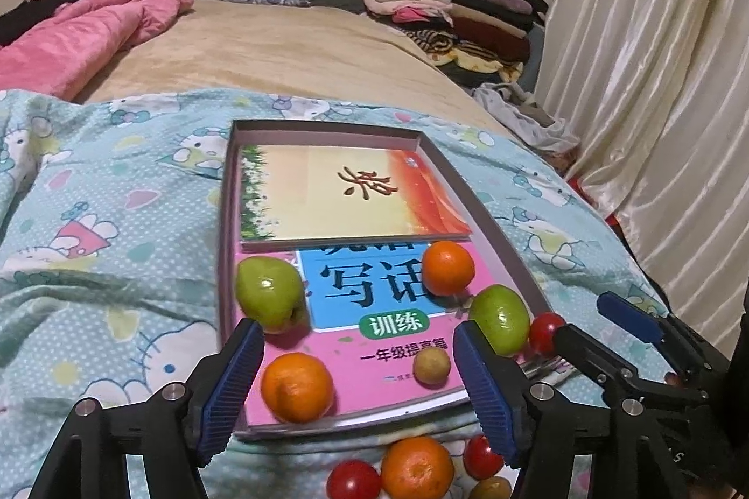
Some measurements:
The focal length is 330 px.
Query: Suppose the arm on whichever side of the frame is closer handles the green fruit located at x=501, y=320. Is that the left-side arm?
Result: no
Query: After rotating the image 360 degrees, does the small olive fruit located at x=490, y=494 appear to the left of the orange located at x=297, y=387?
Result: no
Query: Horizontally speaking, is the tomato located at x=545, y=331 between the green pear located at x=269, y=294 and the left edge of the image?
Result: no
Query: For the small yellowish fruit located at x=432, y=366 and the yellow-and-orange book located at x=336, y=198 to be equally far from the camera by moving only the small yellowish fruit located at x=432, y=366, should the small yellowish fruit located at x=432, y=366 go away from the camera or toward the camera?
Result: away from the camera
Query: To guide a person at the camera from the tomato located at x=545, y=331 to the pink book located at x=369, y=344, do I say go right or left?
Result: left
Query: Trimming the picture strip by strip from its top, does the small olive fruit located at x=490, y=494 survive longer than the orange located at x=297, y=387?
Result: yes
